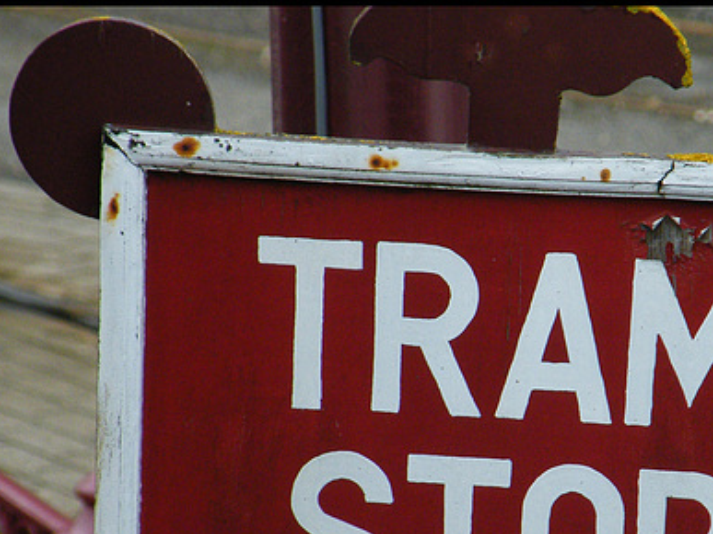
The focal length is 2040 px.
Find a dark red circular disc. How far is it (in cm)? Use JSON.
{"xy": [98, 98], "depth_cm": 120.6}
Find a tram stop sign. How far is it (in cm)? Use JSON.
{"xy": [505, 439], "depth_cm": 119.7}
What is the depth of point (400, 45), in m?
1.204
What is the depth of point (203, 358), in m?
1.201
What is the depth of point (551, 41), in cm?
119.6
